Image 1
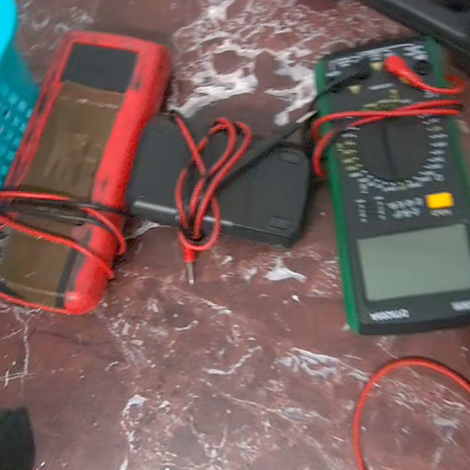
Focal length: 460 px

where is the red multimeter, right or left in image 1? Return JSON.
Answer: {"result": "left"}
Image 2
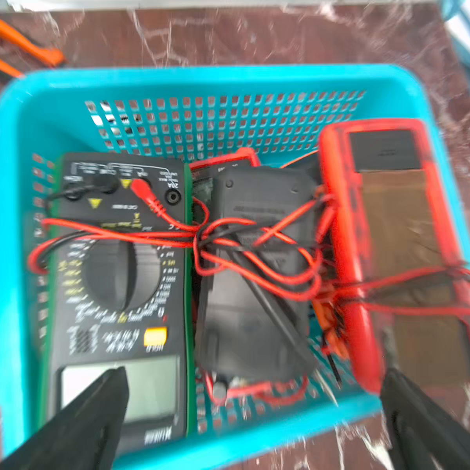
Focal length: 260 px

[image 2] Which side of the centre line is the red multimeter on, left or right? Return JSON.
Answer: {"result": "right"}
